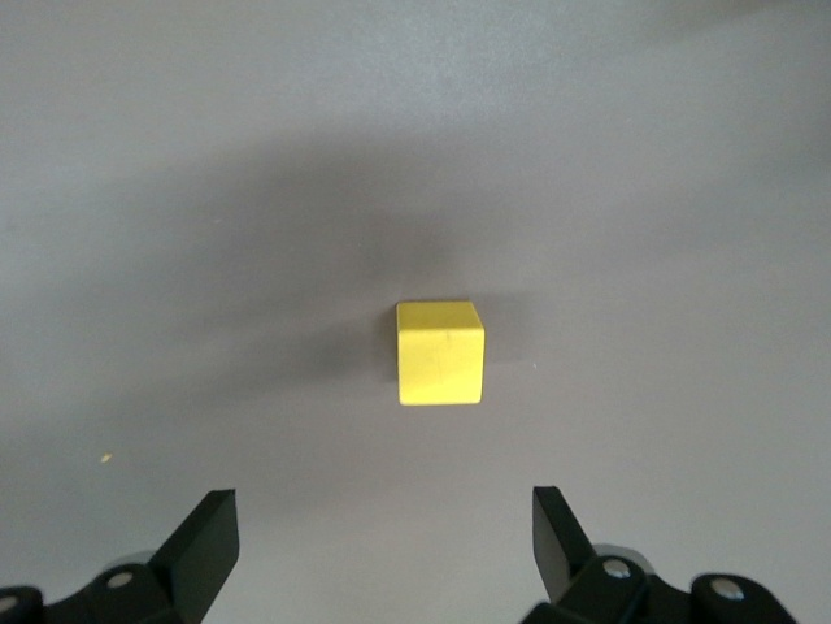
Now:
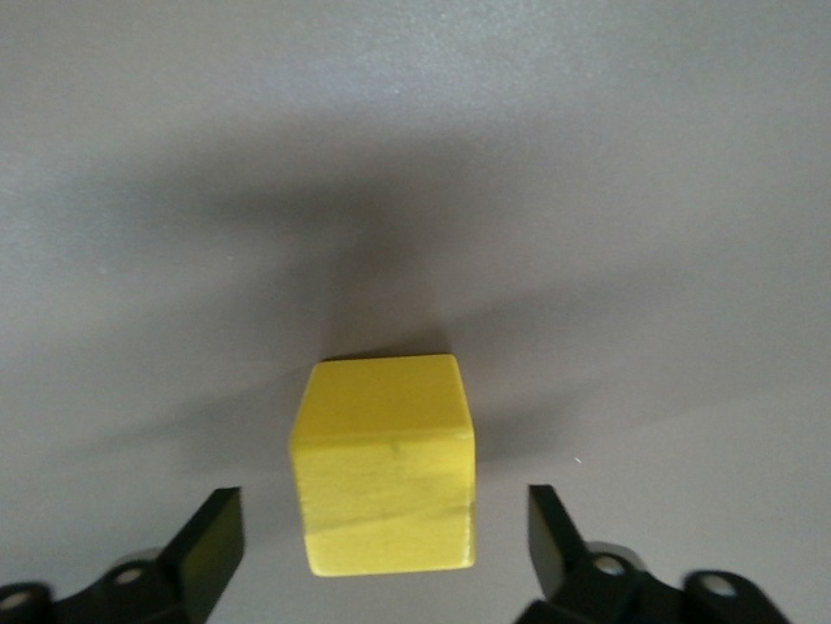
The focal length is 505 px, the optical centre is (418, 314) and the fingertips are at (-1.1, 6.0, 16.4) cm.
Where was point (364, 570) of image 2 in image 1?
[427, 401]
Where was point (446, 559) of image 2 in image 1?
[467, 397]
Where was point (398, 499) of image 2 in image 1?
[447, 363]
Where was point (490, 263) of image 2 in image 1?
[494, 255]
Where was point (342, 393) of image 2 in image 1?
[417, 314]
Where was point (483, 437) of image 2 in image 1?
[484, 349]
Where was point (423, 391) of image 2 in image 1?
[459, 314]
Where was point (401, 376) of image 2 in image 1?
[446, 309]
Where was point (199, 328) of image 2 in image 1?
[317, 279]
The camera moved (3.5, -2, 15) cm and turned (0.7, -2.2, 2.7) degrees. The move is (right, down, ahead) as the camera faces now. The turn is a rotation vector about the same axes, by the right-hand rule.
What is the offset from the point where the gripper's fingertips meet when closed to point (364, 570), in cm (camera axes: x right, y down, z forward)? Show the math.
Same point in image 1: (427, 401)
Lens distortion: small
Without the rotation = (427, 401) rotated by (-0.7, 2.2, -2.7) degrees = (451, 407)
Shift in y = 407 − 570 = -163 px
Pixels from centre = 407 − 314 = 93 px
Depth = (focal length × move down − pixels from centre × move ahead) / shift = (505 × (-2) − 93 × 15) / (-163) = (-1010 − 1395) / (-163) = -2405 / (-163) = 14.8 cm
Right of the camera = (x − centre x) × depth / focal length = (364 − 418) × 14.8 / 505 = -1.6 cm
Down from the camera = (y − centre y) × depth / focal length = (570 − 314) × 14.8 / 505 = 7.5 cm
Offset = (right, down, depth) − fingertips = (-1.6, 7.5, 14.8) − (-1.1, 6.0, 16.4) = (-0.5, 1.5, -1.6) cm
Is that point where the fingertips would close? maybe
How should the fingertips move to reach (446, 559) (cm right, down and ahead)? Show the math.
Same point in image 1: (467, 397)
Lens distortion: small
Without the rotation = (467, 397) rotated by (-0.7, 2.2, -2.7) degrees = (491, 401)
Shift in y = 401 − 559 = -158 px
Pixels from centre = 401 − 314 = 87 px
Depth = (focal length × move down − pixels from centre × move ahead) / shift = (505 × (-2) − 87 × 15) / (-158) = (-1010 − 1305) / (-158) = -2315 / (-158) = 14.7 cm
Right of the camera = (x − centre x) × depth / focal length = (446 − 418) × 14.7 / 505 = 0.8 cm
Down from the camera = (y − centre y) × depth / focal length = (559 − 314) × 14.7 / 505 = 7.1 cm
Offset = (right, down, depth) − fingertips = (0.8, 7.1, 14.7) − (-1.1, 6.0, 16.4) = (1.9, 1.1, -1.7) cm
Is that point where the fingertips would close? yes
